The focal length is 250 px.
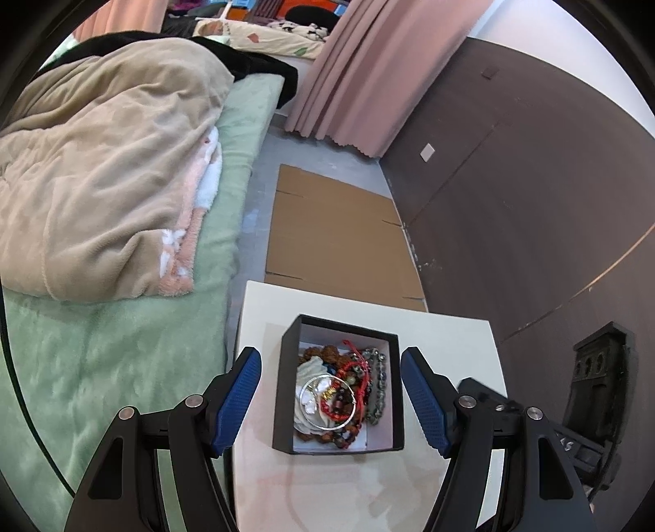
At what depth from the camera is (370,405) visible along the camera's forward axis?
227 mm

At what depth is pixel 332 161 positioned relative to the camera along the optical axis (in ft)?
4.480

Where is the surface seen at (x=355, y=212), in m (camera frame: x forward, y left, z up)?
(1.165, -0.122, 0.345)

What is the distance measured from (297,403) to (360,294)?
0.731 metres

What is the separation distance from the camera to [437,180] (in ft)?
3.473

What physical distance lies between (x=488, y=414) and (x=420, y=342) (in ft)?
0.901

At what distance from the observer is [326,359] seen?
9.13 inches

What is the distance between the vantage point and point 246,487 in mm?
155

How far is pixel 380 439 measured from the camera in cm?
20.6

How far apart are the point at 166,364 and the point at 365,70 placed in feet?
4.940

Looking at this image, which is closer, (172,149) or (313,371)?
(313,371)

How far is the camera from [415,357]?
0.100 m

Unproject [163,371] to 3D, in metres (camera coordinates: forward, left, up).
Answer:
(0.183, 0.150, -0.079)

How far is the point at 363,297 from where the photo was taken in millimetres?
911

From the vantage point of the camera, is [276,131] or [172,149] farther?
[276,131]

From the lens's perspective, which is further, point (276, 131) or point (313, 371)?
point (276, 131)

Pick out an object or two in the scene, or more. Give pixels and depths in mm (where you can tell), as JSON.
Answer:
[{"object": "dark brown wall", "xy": [532, 184], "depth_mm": 593}, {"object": "thin silver bangle", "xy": [328, 403]}, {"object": "black open-topped box", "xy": [287, 381], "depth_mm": 191}, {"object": "white table", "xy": [446, 340], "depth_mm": 346}, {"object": "rumpled beige blanket", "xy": [107, 184]}, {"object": "green cover", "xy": [123, 368], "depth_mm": 163}]

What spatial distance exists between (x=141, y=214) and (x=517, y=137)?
43.68 inches
